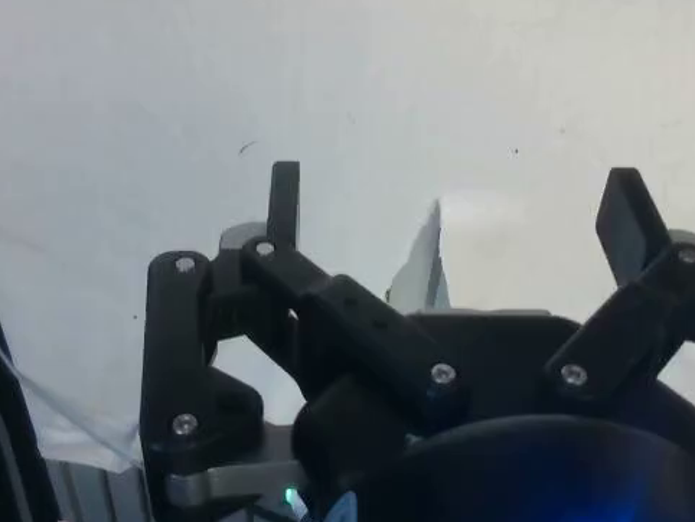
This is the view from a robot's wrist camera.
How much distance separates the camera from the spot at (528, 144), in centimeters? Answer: about 64.1 centimeters
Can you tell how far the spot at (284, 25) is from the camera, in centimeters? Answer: about 58.7 centimeters
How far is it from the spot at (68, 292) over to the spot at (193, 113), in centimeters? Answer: about 23.1 centimeters
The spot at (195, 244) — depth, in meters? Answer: about 0.721 meters
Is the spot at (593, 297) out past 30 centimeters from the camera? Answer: yes
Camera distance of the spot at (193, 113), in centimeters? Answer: about 63.6 centimeters
